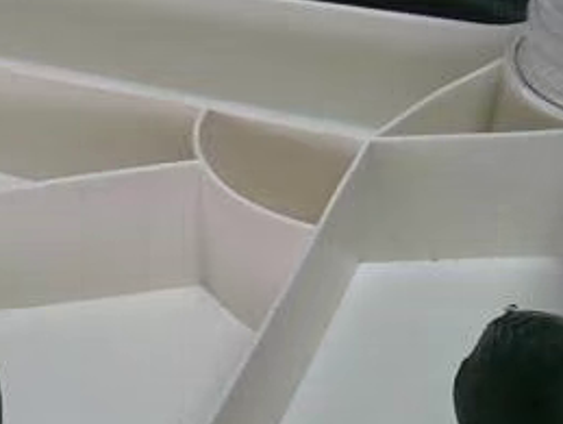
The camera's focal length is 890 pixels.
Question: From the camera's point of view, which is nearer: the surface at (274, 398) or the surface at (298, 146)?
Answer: The surface at (274, 398)

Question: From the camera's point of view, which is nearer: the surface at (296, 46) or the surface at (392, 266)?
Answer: The surface at (392, 266)

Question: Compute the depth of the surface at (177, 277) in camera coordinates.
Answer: 17.6 centimeters

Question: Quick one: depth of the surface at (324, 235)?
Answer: 16.0 centimeters

